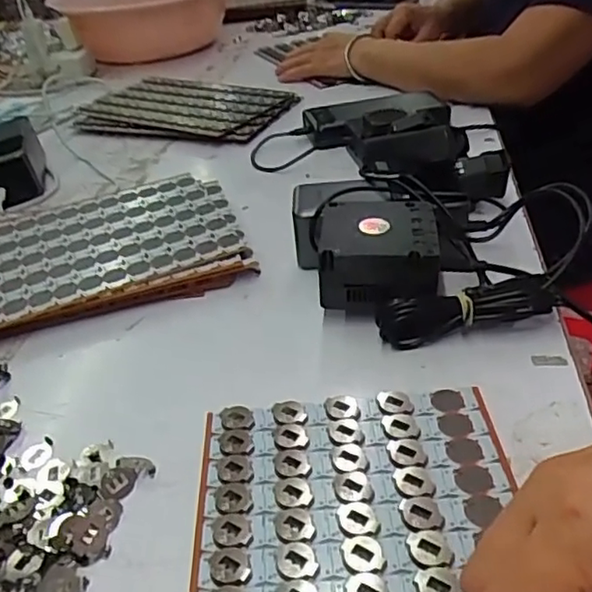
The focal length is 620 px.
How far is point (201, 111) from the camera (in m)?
0.815
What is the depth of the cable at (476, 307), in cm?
39.4
